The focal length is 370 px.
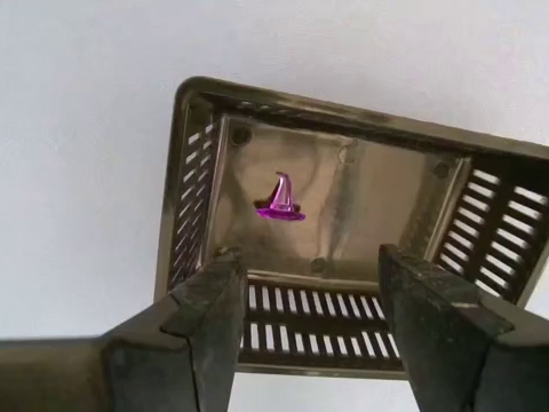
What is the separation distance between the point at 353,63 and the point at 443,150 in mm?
59

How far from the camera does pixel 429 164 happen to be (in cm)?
18.2

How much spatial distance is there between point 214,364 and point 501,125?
183 millimetres

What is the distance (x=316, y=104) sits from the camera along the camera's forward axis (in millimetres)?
117

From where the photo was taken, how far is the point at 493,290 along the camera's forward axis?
16.8cm

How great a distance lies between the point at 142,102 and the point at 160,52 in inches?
0.89

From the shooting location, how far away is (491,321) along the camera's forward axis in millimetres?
62

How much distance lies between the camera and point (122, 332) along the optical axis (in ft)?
0.198

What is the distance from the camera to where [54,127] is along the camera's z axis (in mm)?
161

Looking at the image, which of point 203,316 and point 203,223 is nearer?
point 203,316

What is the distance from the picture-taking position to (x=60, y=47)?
0.151 m

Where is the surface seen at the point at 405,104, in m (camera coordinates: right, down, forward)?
(0.062, -0.048, 0.175)

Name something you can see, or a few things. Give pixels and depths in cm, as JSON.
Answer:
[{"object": "single purple witch hat", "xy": [278, 197], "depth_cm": 17.7}, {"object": "black bin", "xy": [371, 218], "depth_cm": 18.9}]

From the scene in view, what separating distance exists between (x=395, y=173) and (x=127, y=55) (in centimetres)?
13.2

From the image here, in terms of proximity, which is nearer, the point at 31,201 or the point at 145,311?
the point at 145,311

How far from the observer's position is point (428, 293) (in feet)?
0.252

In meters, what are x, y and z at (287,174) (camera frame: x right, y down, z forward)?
(0.006, -0.015, 0.176)

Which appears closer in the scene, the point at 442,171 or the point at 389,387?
the point at 442,171
